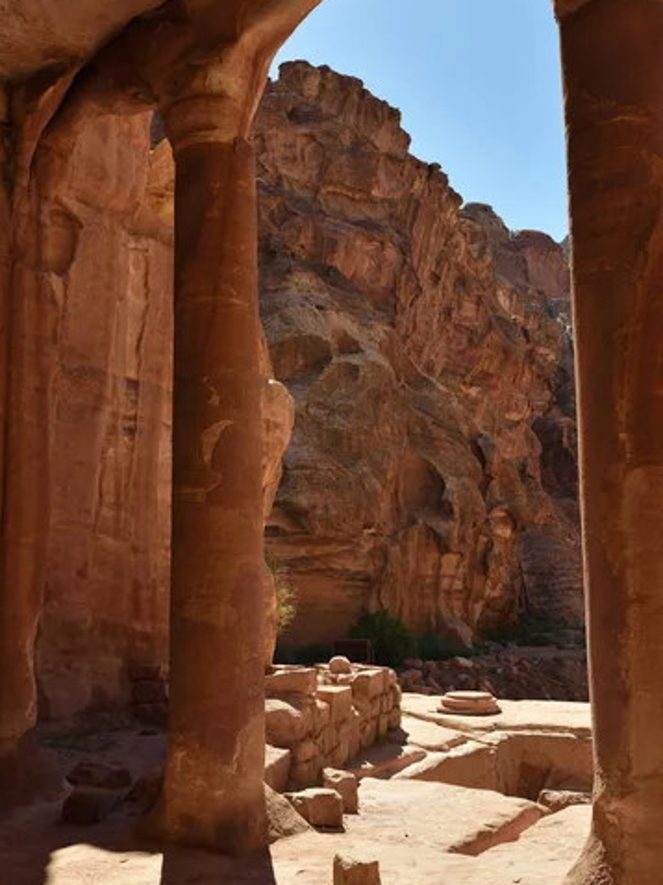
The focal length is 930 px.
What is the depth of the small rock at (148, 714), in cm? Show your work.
Edge pixels: (133, 711), (167, 718)
Actual size ≈ 38.7 cm
Size in pixels = √((167 − 133)² + (718 − 711)²) = 35 px
Distance = focal length × actual size ÷ size in pixels = 930 × 38.7 ÷ 35 = 1028.3 cm
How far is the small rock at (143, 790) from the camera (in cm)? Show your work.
Edge pixels: (161, 769), (137, 808)
Actual size ≈ 34.3 cm
Size in pixels = √((161 − 137)² + (808 − 769)²) = 46 px
Distance = focal length × actual size ÷ size in pixels = 930 × 34.3 ÷ 46 = 693.5 cm
